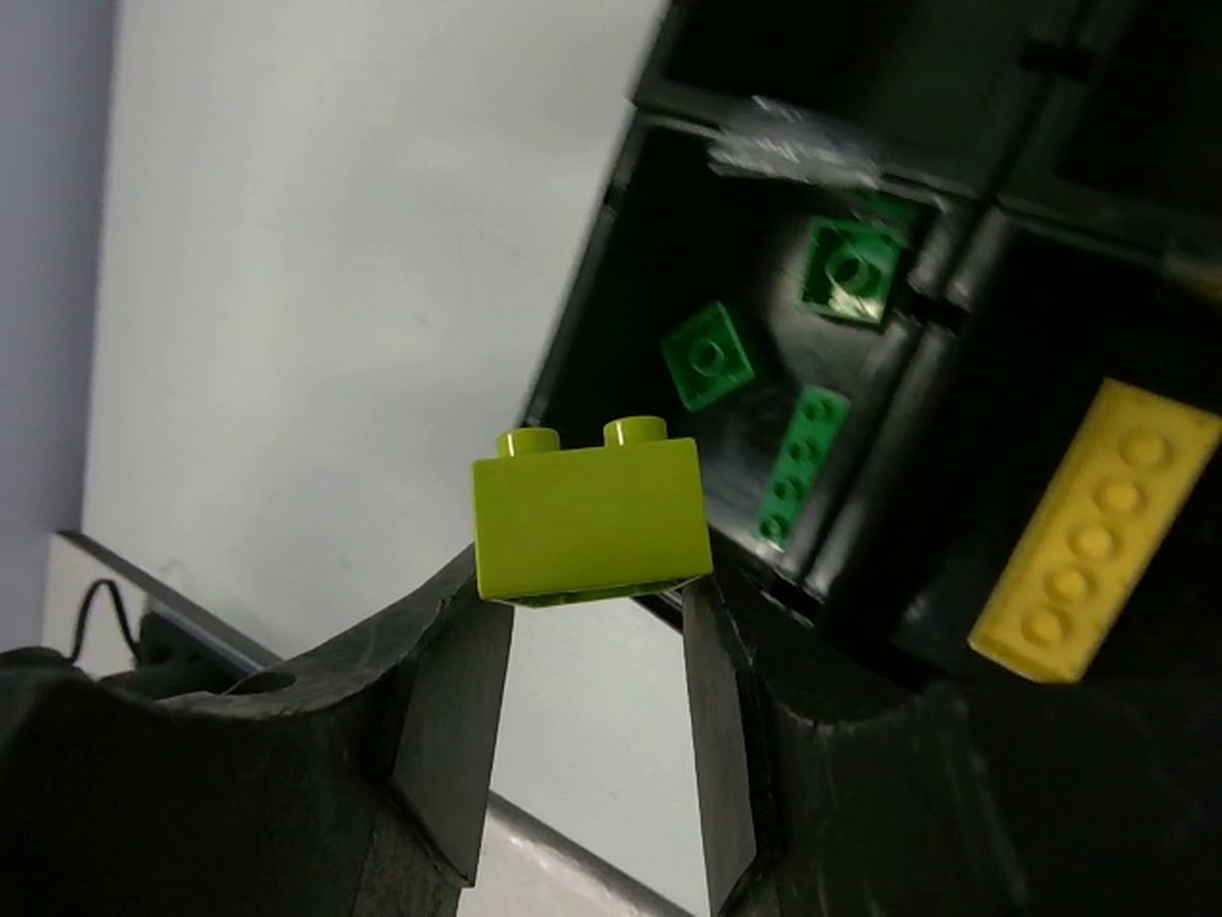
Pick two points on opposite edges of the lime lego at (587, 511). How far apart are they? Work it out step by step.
Actual size ≈ 3.2 cm
Opposite edges: (474, 524), (701, 499)
Size in pixels = √((701 - 474)² + (524 - 499)²) = 228 px
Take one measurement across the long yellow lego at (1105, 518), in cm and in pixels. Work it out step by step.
Actual size ≈ 9.6 cm
Opposite edges: (1022, 675), (1168, 400)
Size in pixels = √((1168 - 1022)² + (675 - 400)²) = 311 px
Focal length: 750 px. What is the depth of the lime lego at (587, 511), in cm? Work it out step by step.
Distance from the camera = focal length × actual size / size in pixels = 750 × 3.2 / 228 = 10.5 cm
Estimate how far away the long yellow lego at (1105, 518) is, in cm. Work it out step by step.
Distance from the camera = focal length × actual size / size in pixels = 750 × 9.6 / 311 = 23.2 cm
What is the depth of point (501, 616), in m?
0.13
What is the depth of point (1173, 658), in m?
0.23
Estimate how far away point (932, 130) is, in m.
0.27
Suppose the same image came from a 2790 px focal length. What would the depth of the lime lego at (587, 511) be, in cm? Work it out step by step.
Distance from the camera = focal length × actual size / size in pixels = 2790 × 3.2 / 228 = 39.2 cm
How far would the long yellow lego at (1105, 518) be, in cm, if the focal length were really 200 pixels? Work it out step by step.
Distance from the camera = focal length × actual size / size in pixels = 200 × 9.6 / 311 = 6.2 cm
